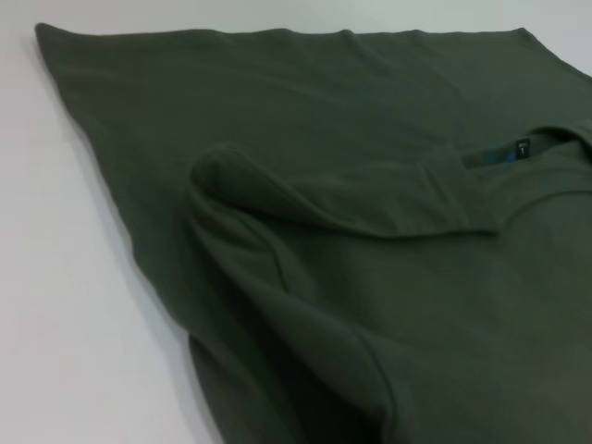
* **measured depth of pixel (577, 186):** 0.411 metres
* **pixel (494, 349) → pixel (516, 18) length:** 0.532 metres
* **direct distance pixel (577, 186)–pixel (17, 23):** 0.425 metres
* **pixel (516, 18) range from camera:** 0.677 metres
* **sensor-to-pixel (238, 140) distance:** 0.368 metres
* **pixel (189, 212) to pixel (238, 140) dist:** 0.085 metres
